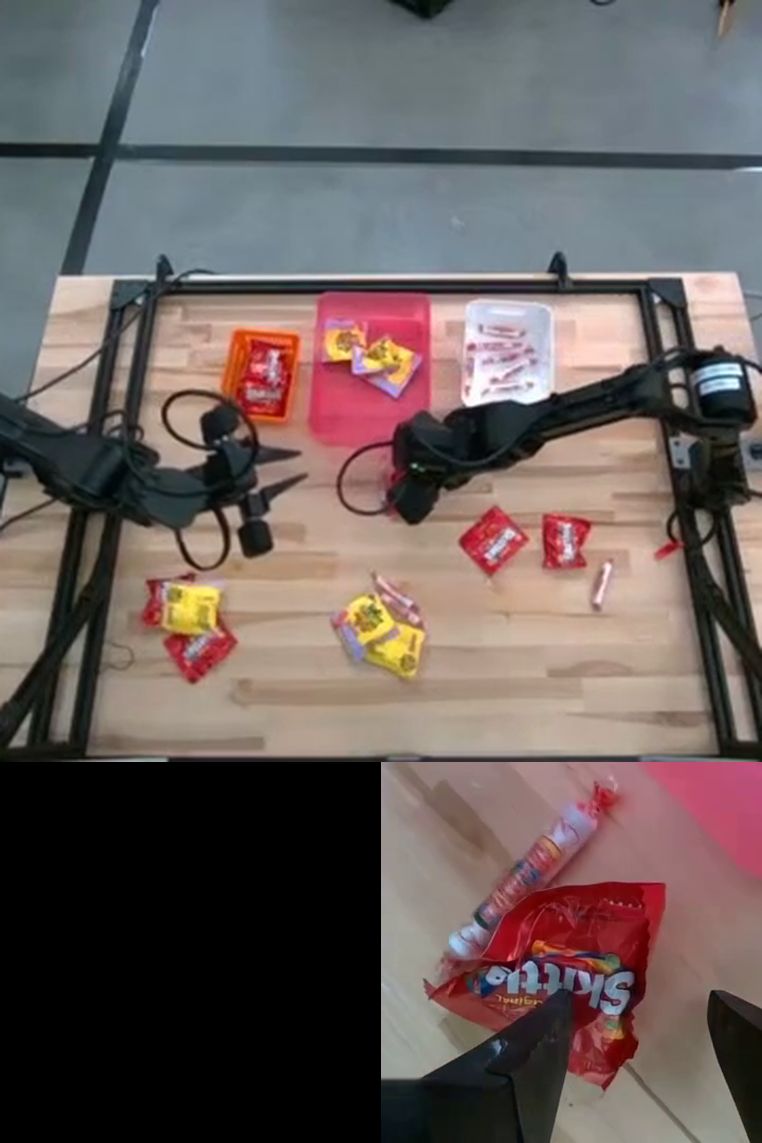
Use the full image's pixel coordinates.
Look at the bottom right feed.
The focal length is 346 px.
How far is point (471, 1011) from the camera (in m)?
0.113
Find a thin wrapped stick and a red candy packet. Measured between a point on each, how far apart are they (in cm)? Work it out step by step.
Thin wrapped stick: at (528, 863), depth: about 11.4 cm
Red candy packet: at (566, 978), depth: about 10.4 cm
Offset across the image: about 4.0 cm
Depth offset = 11.4 - 10.4 = 1.0 cm
Straight-line distance = sqrt(offset across the image^2 + depth offset^2) = sqrt(4.0^2 + 1.0^2) = 4.1 cm
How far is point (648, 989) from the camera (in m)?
0.118
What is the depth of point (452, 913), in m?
0.129
